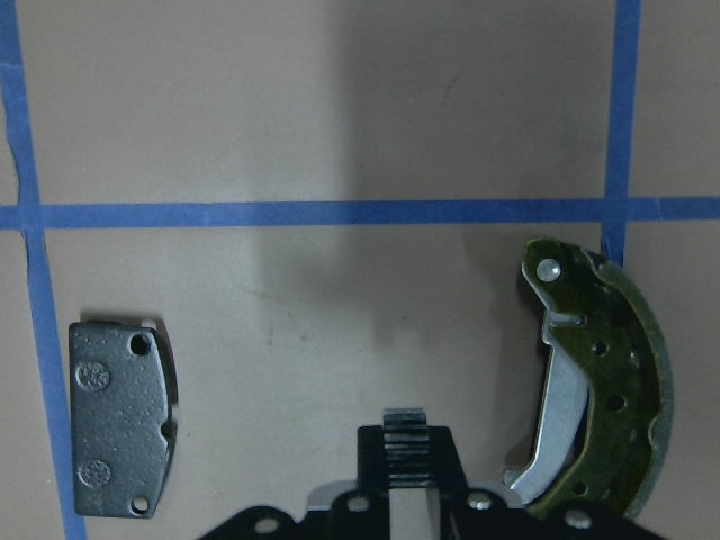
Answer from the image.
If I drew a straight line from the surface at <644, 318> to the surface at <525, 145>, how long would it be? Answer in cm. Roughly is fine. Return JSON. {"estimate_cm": 8}
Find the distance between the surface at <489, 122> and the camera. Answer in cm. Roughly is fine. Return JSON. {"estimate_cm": 21}
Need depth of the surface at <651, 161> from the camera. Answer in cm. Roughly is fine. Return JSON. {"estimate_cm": 21}
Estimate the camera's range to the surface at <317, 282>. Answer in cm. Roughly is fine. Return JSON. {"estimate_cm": 22}
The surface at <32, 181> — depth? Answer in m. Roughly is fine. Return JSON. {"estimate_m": 0.21}
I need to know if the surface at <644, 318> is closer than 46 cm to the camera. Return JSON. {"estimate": true}
